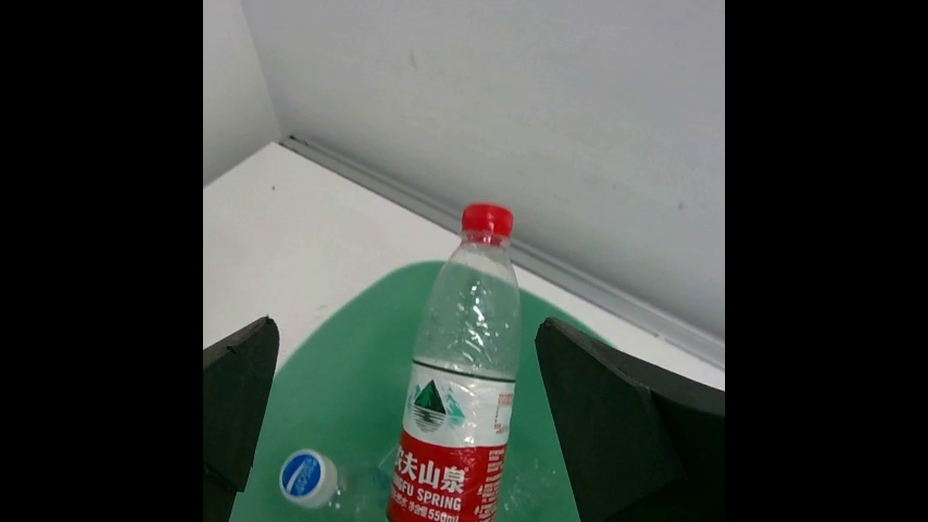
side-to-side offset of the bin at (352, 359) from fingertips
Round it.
Roughly 4 cm left.
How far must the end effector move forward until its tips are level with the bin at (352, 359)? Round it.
It's 7 cm.
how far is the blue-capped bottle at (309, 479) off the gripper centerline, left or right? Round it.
From here, 6 cm left.
